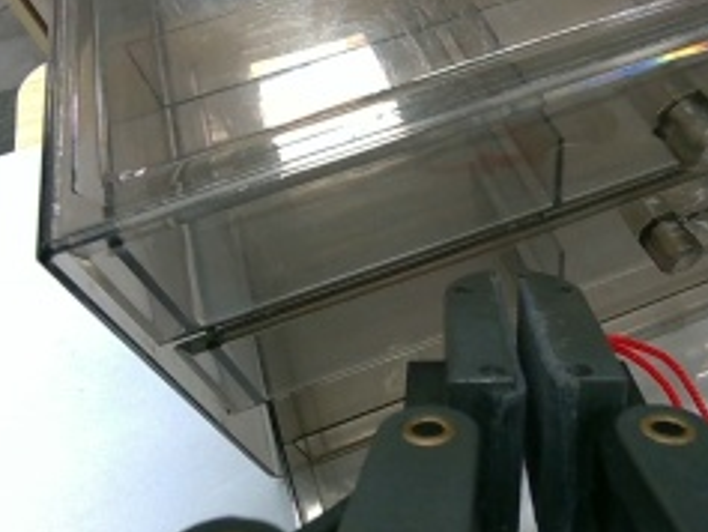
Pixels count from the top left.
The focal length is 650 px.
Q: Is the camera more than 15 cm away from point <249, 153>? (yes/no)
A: no
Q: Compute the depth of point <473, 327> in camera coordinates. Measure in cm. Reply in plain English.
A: Point <473, 327> sits 8.5 cm from the camera.
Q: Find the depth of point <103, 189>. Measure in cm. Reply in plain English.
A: From where the picture was taken, point <103, 189> is about 10.0 cm away.
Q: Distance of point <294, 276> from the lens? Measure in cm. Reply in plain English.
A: In camera coordinates, point <294, 276> has a depth of 11.7 cm.
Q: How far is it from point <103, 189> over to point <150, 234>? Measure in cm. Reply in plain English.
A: Measured point to point, point <103, 189> and point <150, 234> are 0.9 cm apart.
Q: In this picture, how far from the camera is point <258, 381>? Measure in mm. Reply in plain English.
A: Point <258, 381> lies at roughly 139 mm from the camera.
